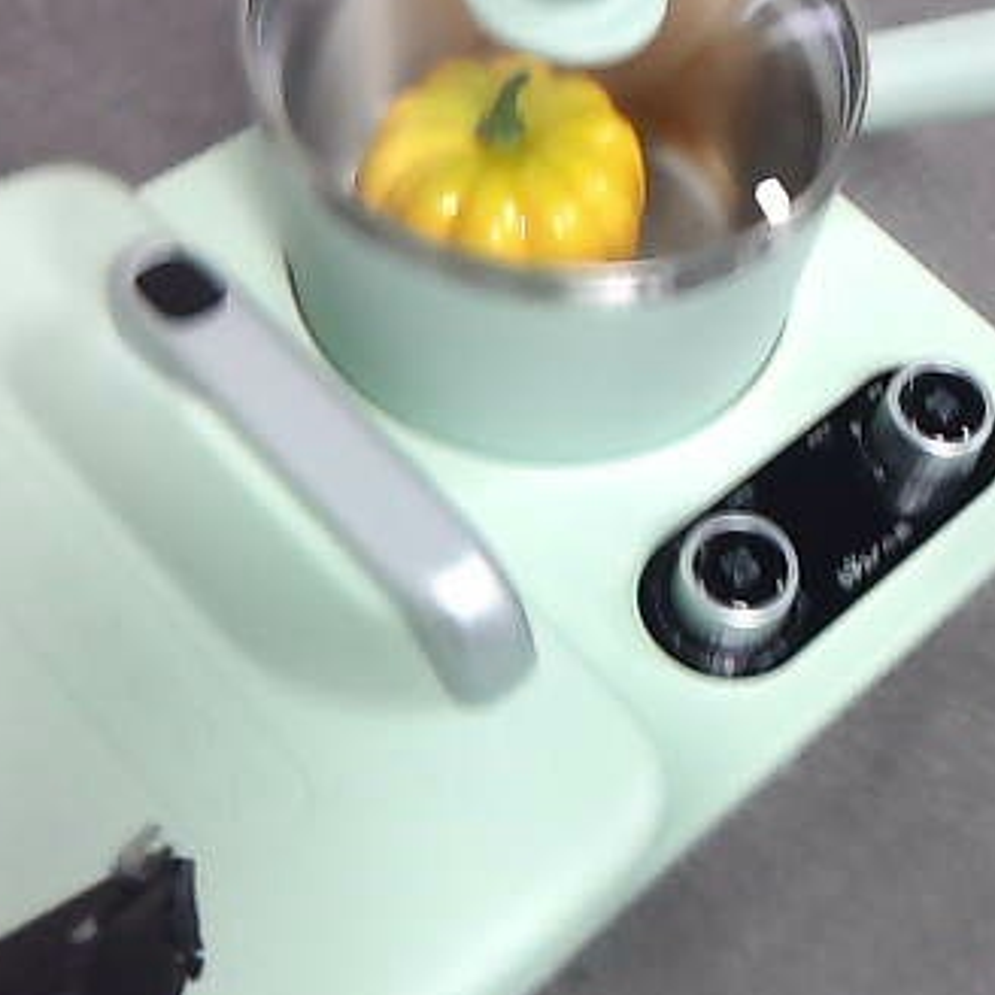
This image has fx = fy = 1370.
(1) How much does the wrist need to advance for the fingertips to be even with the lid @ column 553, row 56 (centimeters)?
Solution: About 24.5 centimeters.
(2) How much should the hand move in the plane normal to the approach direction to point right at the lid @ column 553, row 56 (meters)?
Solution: 0.037 meters left; 0.068 meters up.
